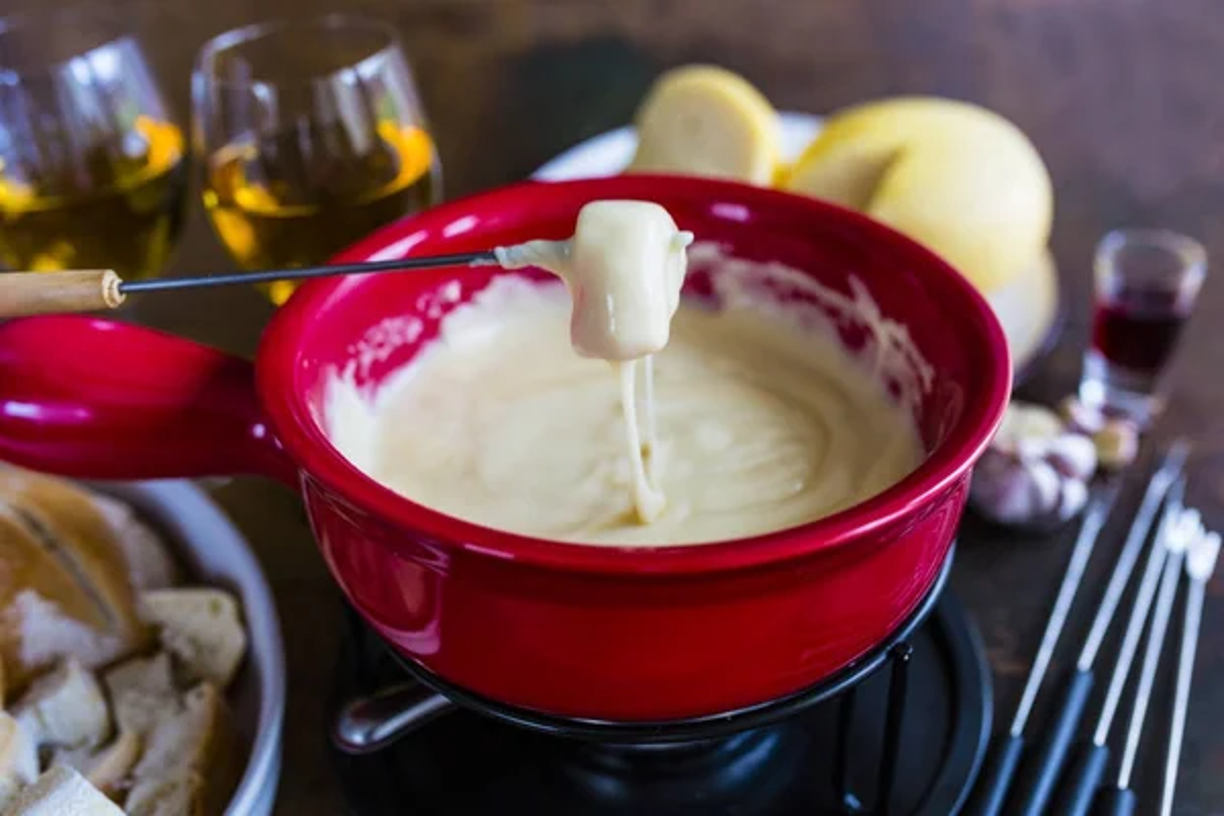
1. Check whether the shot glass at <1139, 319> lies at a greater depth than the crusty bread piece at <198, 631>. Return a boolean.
true
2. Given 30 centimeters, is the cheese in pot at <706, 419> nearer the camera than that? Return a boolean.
false
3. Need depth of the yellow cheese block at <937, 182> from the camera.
65.2 centimeters
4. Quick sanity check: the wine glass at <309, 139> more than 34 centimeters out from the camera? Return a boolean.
true
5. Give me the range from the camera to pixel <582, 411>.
57.1 centimeters
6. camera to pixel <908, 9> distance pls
88.7 centimeters
